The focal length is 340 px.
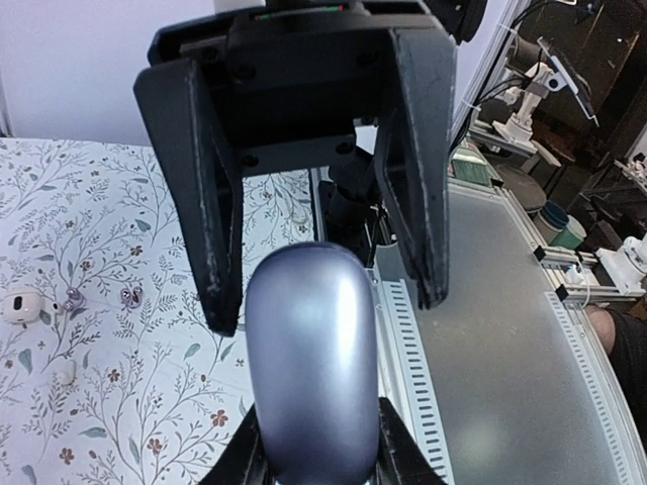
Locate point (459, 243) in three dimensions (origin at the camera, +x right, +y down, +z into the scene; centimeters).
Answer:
(26.5, 1.0, 62.1)

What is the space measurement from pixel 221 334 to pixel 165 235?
42.1 centimetres

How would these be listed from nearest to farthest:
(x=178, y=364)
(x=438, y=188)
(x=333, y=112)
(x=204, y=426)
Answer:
(x=438, y=188)
(x=333, y=112)
(x=204, y=426)
(x=178, y=364)

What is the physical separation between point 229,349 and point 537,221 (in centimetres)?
230.2

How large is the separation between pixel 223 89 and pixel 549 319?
2.158ft

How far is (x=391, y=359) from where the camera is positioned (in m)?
0.41

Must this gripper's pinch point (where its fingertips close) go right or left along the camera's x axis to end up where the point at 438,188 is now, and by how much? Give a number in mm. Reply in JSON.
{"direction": "right", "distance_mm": 31}

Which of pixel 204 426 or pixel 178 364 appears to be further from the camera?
pixel 178 364

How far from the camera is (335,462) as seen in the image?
61 millimetres

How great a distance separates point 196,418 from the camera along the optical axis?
301mm

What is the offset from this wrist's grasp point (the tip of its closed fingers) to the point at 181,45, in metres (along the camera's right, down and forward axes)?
(-0.049, -0.119, 0.007)

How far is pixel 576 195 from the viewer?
8.839 ft

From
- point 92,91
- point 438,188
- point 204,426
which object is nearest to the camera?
point 438,188

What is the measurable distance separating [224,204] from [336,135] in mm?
51

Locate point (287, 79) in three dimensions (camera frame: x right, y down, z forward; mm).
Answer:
(-11, -52, 104)

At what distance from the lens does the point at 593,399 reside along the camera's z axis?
0.42 m

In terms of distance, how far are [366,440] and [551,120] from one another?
5056 millimetres

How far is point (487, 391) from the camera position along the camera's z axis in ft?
1.32

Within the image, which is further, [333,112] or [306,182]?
[306,182]

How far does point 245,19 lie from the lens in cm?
9.9

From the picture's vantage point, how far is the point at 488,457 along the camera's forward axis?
33.3 cm

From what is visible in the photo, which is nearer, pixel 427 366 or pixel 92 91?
pixel 427 366

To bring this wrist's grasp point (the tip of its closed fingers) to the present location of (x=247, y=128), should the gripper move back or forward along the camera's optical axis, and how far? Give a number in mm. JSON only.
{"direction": "forward", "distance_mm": 36}

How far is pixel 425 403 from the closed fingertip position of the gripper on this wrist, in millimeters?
341

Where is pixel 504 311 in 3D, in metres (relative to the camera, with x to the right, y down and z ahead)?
(0.314, 0.126, 0.521)

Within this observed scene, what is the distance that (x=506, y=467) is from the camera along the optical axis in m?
0.32

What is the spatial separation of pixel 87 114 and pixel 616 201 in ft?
11.74
